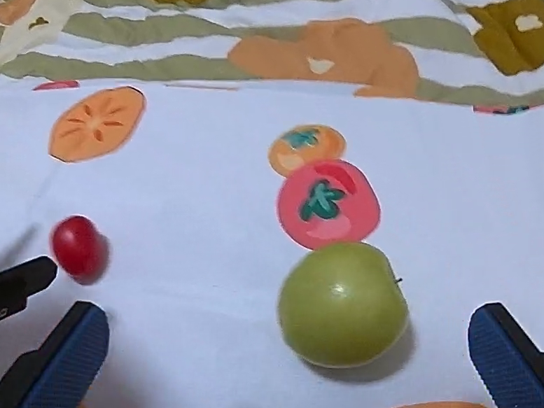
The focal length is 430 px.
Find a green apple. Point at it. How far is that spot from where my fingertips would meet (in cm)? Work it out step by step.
Where the fingertips would meet: at (286, 303), depth: about 12.9 cm
Green apple: at (343, 304), depth: about 15.9 cm
Forward = object depth - fingertip depth = 15.9 - 12.9 = 3.0 cm
Right of the fingertips: about 2.2 cm
Down from the fingertips: about 0.9 cm
Straight-line distance = sqrt(forward^2 + right^2 + down^2) = sqrt(3.0^2 + 2.2^2 + 0.9^2) = 3.8 cm
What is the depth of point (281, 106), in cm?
30.2
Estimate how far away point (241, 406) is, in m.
0.178
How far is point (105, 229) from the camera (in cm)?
24.9
